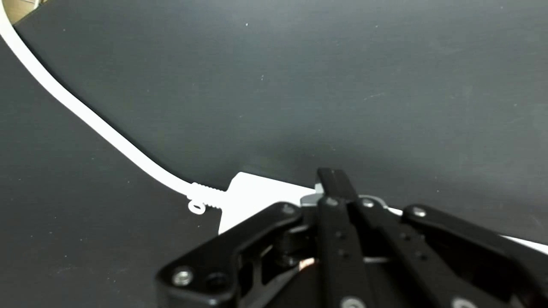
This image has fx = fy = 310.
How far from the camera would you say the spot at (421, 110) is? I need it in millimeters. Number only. 223
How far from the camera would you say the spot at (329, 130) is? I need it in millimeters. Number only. 230
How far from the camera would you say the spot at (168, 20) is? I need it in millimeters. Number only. 219
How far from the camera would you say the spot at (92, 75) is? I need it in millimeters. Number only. 232
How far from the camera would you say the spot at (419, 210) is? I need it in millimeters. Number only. 122
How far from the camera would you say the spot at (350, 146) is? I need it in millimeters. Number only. 232
